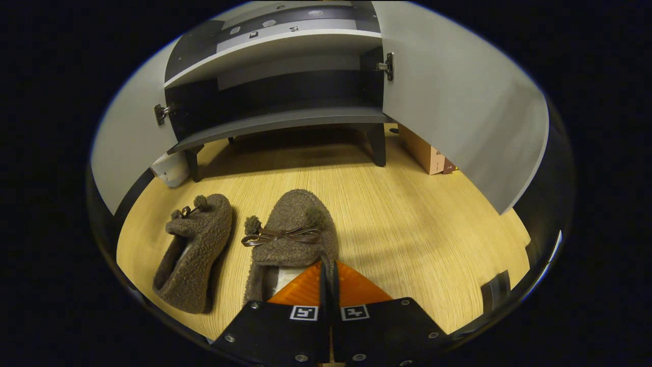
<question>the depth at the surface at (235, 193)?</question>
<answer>307 millimetres</answer>
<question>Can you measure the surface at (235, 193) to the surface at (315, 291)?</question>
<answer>296 millimetres</answer>
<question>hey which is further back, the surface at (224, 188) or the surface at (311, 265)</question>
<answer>the surface at (224, 188)</answer>
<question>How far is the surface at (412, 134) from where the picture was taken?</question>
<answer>340 millimetres</answer>
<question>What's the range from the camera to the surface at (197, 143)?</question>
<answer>250 millimetres</answer>
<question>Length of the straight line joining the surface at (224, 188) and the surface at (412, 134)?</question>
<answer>472 millimetres</answer>
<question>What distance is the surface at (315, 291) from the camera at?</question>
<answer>88 millimetres</answer>
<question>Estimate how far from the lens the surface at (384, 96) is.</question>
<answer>228 millimetres</answer>
